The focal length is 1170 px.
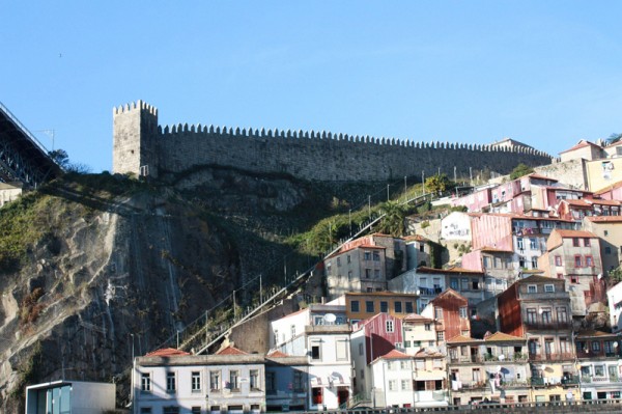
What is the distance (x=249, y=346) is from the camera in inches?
3063

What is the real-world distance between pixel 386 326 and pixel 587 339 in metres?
12.8

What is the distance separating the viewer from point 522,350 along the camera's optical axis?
72062 mm

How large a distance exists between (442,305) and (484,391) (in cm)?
852

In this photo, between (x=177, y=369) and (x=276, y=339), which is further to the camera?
(x=276, y=339)

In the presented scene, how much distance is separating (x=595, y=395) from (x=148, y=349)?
96.3ft

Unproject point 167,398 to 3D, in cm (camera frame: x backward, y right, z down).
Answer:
(-6500, -798, 1066)

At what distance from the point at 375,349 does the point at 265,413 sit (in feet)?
34.2

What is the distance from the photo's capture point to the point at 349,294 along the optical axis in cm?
7925

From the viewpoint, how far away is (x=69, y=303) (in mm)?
78562

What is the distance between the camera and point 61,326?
7631cm

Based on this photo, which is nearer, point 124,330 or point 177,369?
point 177,369

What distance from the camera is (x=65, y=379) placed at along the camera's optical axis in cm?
7388

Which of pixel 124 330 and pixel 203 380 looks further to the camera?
pixel 124 330

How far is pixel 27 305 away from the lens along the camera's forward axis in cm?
7906

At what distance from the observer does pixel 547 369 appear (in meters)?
71.6

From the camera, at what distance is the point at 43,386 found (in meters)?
66.6

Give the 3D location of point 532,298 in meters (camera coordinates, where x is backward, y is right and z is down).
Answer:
(-74.94, 14.19, 5.85)

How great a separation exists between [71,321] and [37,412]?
32.9ft

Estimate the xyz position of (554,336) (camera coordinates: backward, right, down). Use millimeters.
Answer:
(-73375, 15257, 8133)

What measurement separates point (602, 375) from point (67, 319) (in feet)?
113
